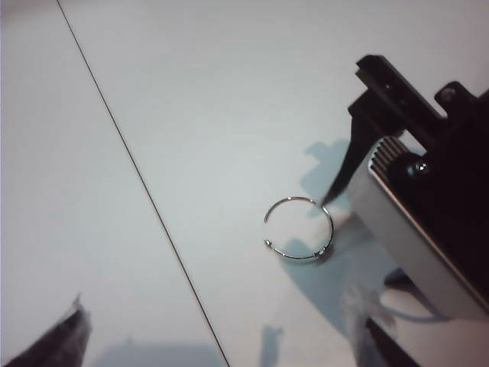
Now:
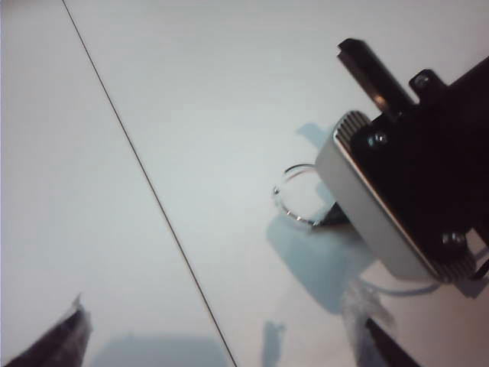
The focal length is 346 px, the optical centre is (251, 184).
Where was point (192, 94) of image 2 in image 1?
[193, 101]
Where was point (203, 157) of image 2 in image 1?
[203, 163]
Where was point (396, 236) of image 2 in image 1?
moved
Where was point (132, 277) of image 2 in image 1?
[132, 281]
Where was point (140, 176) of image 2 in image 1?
[141, 181]
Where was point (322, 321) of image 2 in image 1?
[319, 326]
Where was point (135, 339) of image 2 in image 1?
[134, 343]
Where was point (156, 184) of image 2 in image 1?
[156, 190]
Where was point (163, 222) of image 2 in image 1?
[163, 228]
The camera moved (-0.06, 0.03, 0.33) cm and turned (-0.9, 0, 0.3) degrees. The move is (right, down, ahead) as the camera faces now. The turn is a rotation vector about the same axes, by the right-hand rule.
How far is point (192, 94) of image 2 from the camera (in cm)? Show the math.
Same point in image 1: (193, 101)
Lens distortion: small
Without the rotation = (193, 101) rotated by (0.9, 0, -0.3) degrees = (192, 96)
Disparity in y = 96 - 94 = 2 px, too small to triangulate
Depth ≈ 32.6 cm
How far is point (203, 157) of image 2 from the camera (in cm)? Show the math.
Same point in image 1: (203, 163)
Lens distortion: small
Without the rotation = (203, 163) rotated by (0.9, 0, -0.3) degrees = (203, 158)
Disparity in y = 158 - 157 = 1 px, too small to triangulate
Depth ≈ 29.4 cm
